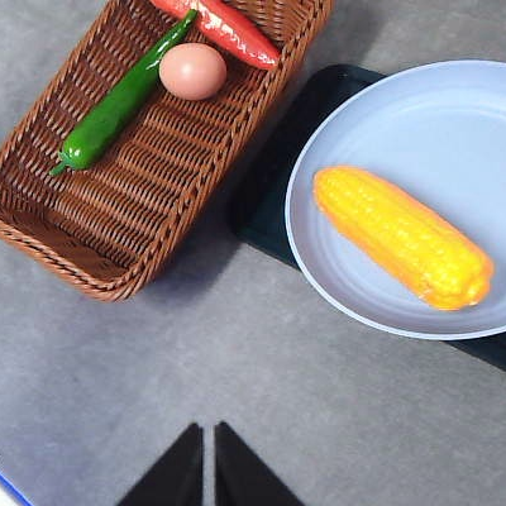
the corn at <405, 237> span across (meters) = 0.043
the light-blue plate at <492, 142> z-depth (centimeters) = 38.3
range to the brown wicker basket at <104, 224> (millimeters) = 477
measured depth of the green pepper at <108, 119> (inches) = 19.0
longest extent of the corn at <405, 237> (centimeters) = 13.2
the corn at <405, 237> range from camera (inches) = 13.3
